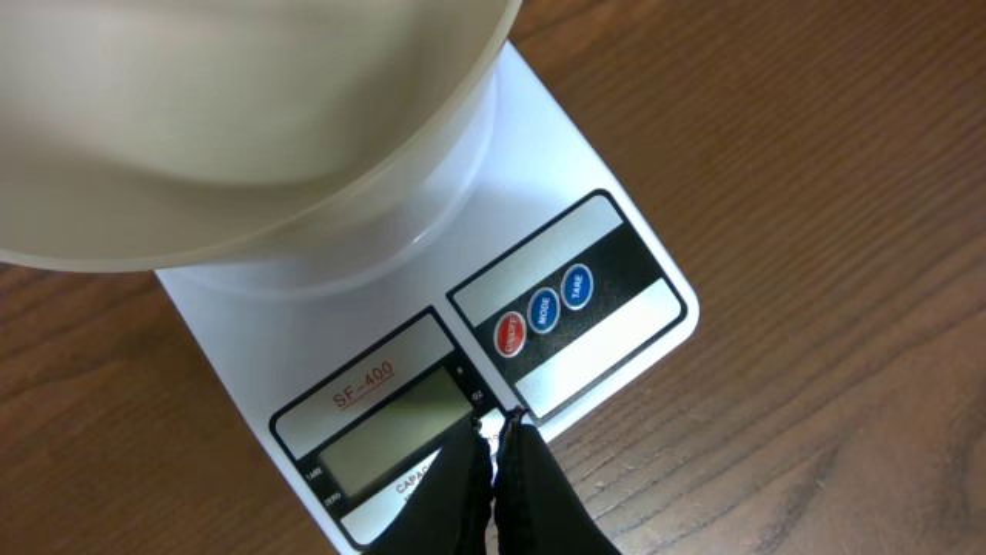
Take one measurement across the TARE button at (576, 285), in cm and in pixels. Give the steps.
Real size ≈ 1.5 cm
Edges: (576, 264), (576, 309)
Size in pixels = 309 - 264 = 45 px
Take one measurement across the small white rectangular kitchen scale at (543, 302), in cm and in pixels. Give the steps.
Real size ≈ 14.9 cm
Edges: (250, 423), (618, 184)
Size in pixels = sqrt((618 - 250)^2 + (423 - 184)^2) = 439 px
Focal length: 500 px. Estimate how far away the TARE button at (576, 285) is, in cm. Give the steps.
Distance = focal length * real size / size in pixels = 500 * 1.5 / 45 = 16.7 cm
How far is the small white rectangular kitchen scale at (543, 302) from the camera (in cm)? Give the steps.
Distance = focal length * real size / size in pixels = 500 * 14.9 / 439 = 17.0 cm
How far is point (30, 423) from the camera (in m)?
0.187
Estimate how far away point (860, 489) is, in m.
0.181
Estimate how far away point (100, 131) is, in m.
0.151
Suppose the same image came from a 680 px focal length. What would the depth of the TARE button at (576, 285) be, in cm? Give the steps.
Distance = focal length * real size / size in pixels = 680 * 1.5 / 45 = 22.7 cm
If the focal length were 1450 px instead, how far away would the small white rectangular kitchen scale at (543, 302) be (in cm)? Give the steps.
Distance = focal length * real size / size in pixels = 1450 * 14.9 / 439 = 49.2 cm
